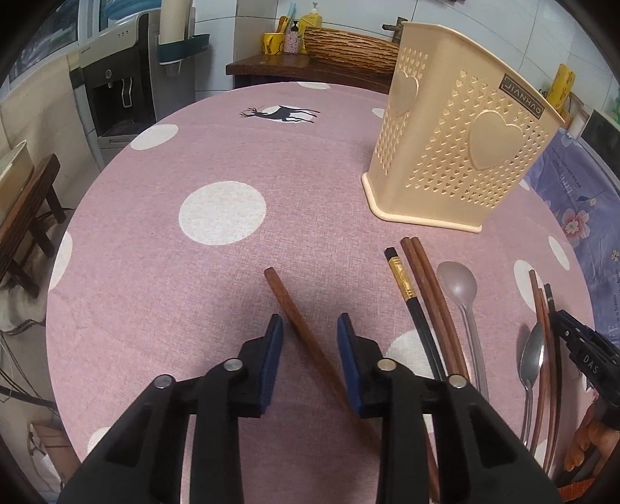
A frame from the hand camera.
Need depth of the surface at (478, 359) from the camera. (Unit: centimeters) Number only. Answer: 12.8
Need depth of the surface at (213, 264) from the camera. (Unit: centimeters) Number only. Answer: 14.5
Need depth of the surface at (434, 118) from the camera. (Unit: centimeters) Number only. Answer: 11.0
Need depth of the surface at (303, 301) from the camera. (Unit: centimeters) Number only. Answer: 14.1
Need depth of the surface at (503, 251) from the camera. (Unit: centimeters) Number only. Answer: 19.7
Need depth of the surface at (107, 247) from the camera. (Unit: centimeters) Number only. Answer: 13.8
